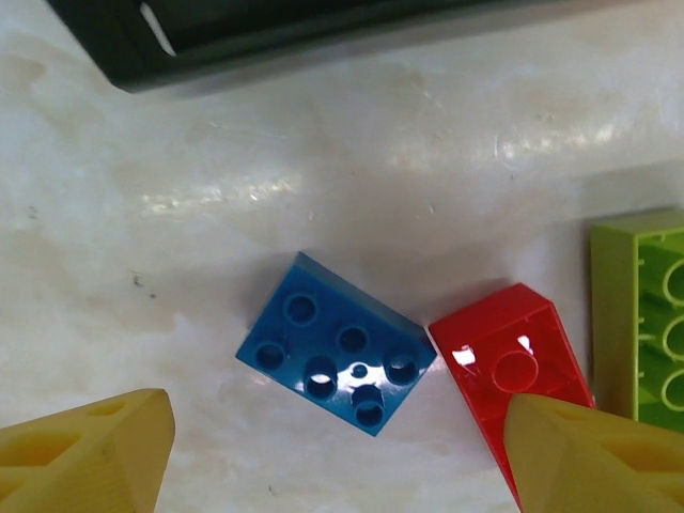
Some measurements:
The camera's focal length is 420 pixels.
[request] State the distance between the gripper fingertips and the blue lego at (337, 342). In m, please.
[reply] approx. 0.021 m
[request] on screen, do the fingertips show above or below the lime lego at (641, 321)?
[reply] below
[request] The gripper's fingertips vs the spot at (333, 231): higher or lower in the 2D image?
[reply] lower
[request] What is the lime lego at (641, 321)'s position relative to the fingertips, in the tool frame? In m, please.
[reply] 0.085 m right, 0.006 m up, 0.028 m forward
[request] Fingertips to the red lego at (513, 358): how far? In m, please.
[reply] approx. 0.054 m
